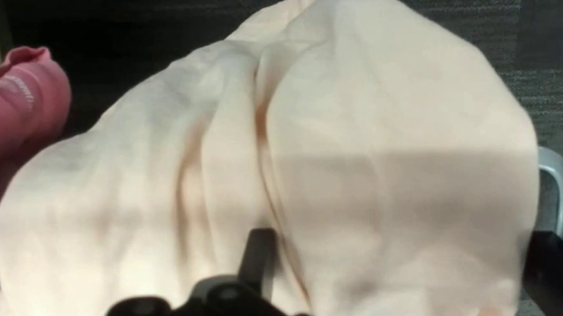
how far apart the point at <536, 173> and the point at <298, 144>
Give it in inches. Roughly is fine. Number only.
3

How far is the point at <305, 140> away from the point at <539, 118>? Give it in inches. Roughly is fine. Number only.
51

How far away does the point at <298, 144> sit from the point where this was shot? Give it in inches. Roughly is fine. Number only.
6

